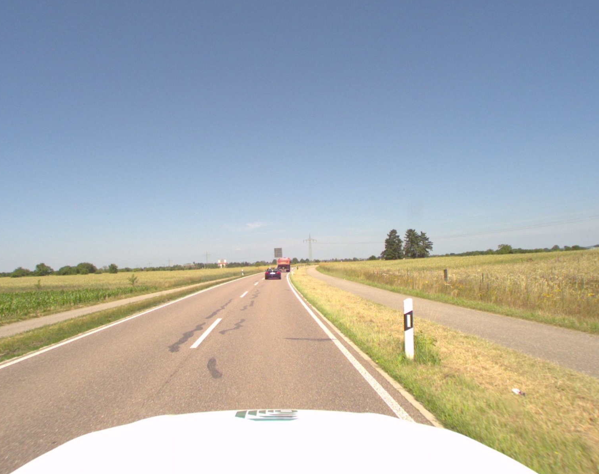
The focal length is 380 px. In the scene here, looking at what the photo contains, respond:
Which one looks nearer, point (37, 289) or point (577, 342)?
point (577, 342)

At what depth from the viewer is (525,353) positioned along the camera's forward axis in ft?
25.0

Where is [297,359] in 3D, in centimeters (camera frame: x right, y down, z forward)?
(-6, 196, 612)

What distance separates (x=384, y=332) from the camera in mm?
8141

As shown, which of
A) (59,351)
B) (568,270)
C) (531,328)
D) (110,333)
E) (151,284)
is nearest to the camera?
(59,351)

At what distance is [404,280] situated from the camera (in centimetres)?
2738

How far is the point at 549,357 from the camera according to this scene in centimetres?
757

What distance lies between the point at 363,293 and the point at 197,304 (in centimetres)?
1151

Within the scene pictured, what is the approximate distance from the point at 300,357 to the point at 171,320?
582 centimetres

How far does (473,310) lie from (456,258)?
47.8 m

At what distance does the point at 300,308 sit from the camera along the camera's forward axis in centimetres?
1381

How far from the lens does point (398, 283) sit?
28.0 m

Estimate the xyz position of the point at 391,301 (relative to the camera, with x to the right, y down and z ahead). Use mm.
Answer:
(4237, 3064, 18481)

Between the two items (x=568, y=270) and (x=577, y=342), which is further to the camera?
(x=568, y=270)

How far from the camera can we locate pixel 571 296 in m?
13.6

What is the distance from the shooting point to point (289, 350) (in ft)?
22.2

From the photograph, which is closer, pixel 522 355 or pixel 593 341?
pixel 522 355

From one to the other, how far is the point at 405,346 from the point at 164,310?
9542mm

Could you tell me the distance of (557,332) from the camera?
9.87 metres

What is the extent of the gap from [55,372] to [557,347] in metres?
9.37

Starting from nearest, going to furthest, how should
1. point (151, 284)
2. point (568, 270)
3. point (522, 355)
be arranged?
point (522, 355), point (568, 270), point (151, 284)

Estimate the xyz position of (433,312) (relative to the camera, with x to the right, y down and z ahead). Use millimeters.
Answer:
(4709, 2723, 14167)

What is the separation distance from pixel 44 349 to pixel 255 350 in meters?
4.11
